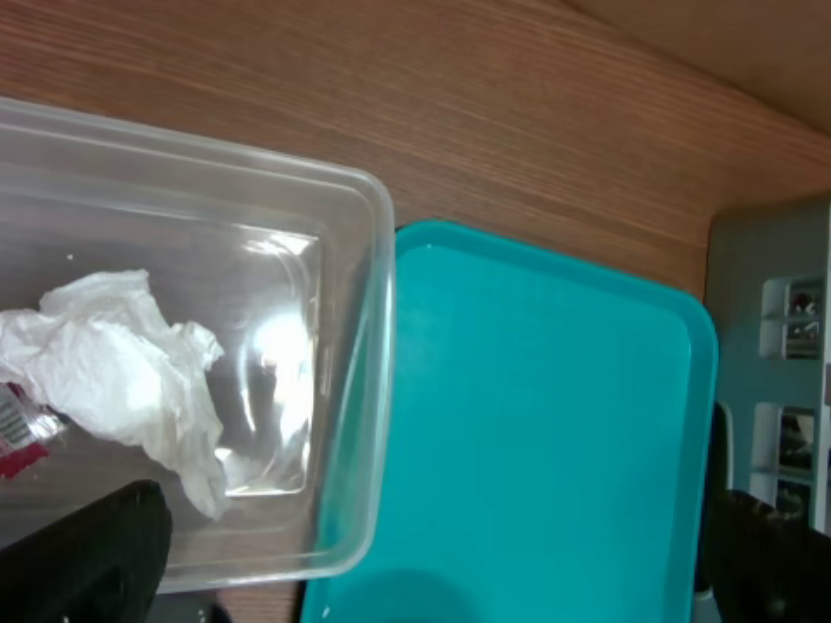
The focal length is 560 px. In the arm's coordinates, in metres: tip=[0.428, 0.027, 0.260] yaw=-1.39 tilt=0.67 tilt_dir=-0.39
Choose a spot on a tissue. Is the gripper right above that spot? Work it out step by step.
Tissue: at (94, 353)
Where the gripper would land: (263, 405)
Offset right in the picture ≈ -0.082 m
Offset up in the picture ≈ 0.028 m
Picture right, in the arm's axes = (cos(yaw), sin(yaw)) = (cos(-1.39), sin(-1.39)) = (0.180, -0.984)
Picture up, in the arm's axes = (-sin(yaw), cos(yaw)) = (0.984, 0.180)
Move = offset right * picture right + offset up * picture up = -0.082 * (0.180, -0.984) + 0.028 * (0.984, 0.180) = (0.013, 0.086) m
Target = tip + move = (0.428, 0.027) + (0.013, 0.086) = (0.441, 0.113) m
Length of the move = sqrt(0.013^2 + 0.086^2) = 0.087 m
Lined up (within 0.02 m)? 0.087 >= 0.02, so no
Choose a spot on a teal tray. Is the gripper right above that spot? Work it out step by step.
Teal tray: at (554, 386)
Where the gripper would land: (263, 405)
Offset right in the picture ≈ 0.206 m
Offset up in the picture ≈ 0.011 m
Picture right, in the arm's axes = (cos(yaw), sin(yaw)) = (cos(-1.39), sin(-1.39)) = (0.180, -0.984)
Picture up, in the arm's axes = (-sin(yaw), cos(yaw)) = (0.984, 0.180)
Move = offset right * picture right + offset up * picture up = 0.206 * (0.180, -0.984) + 0.011 * (0.984, 0.180) = (0.048, -0.201) m
Target = tip + move = (0.428, 0.027) + (0.048, -0.201) = (0.476, -0.174) m
Length of the move = sqrt(0.048^2 + (-0.201)^2) = 0.207 m
Lined up (within 0.02 m)? 0.207 >= 0.02, so no
